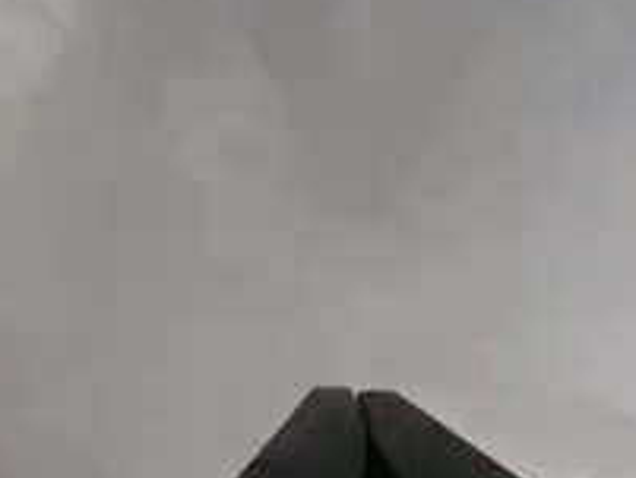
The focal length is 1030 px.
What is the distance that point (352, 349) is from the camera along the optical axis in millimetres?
133

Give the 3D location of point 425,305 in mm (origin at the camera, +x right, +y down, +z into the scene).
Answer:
(13, 8, 128)

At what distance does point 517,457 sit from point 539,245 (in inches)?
1.49

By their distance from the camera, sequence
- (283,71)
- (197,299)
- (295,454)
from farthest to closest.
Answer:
(197,299)
(283,71)
(295,454)

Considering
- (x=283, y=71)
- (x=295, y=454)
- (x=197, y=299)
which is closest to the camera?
(x=295, y=454)

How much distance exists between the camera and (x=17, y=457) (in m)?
0.148

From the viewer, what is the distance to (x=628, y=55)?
10.6 cm

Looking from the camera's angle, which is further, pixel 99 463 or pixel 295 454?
pixel 99 463

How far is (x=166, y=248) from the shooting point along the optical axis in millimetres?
123

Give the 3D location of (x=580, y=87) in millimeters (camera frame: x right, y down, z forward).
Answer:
(27, -16, 109)

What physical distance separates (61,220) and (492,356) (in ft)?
0.186

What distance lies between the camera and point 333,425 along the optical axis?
0.306 feet

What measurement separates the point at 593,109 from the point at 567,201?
0.039 ft

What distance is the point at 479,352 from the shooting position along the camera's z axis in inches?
5.22

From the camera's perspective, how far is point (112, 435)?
14.5 cm

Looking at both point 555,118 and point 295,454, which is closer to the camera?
point 295,454

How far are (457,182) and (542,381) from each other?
3.4 centimetres

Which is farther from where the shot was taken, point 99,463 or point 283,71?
point 99,463

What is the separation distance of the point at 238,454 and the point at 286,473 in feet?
0.217

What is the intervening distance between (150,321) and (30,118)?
32 mm

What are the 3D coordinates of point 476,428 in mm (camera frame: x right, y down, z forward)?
(21, 26, 142)

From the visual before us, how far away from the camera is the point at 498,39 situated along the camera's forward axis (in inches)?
4.15

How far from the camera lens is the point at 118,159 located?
115mm
